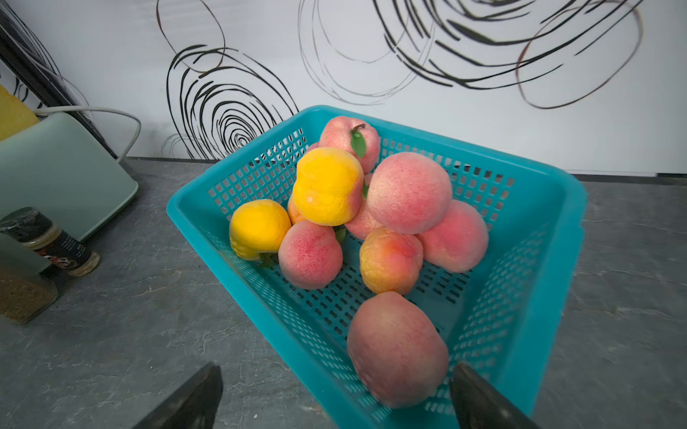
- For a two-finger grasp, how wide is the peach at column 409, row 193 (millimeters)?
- Approximately 69 millimeters.
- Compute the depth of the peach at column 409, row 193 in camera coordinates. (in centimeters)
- That's 19.7 centimeters.
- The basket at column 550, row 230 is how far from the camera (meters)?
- Estimated at 0.191 meters.
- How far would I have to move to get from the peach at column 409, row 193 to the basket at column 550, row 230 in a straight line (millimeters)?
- approx 115 millimeters
